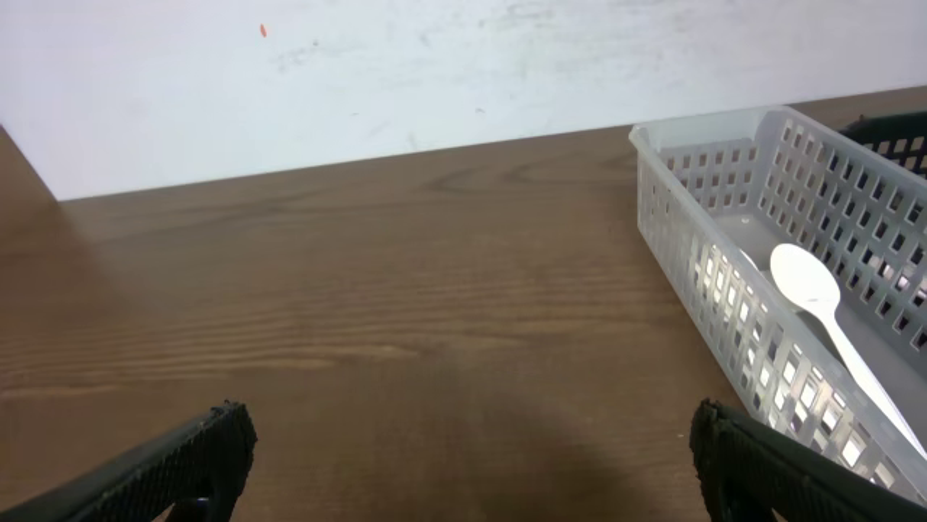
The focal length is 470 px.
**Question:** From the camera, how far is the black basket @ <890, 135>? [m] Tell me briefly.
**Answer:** 0.339 metres.

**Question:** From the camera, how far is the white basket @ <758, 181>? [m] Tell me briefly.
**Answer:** 0.390 metres.

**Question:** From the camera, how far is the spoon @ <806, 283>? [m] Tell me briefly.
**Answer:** 0.316 metres.

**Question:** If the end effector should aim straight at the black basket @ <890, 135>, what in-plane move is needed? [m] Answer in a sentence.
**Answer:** Slide 0.308 metres right and 0.006 metres up.

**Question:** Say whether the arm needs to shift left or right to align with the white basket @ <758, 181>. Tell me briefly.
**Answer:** Right!

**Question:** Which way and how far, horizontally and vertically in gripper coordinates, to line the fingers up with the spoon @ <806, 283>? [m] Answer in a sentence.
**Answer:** The sideways and vertical offset from the gripper's axis to the spoon @ <806, 283> is 0.230 metres right and 0.080 metres down.

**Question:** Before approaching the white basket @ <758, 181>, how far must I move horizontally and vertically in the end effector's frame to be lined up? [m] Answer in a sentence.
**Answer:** The in-plane displacement from the gripper axis to the white basket @ <758, 181> amounts to 0.243 metres right and 0.039 metres down.

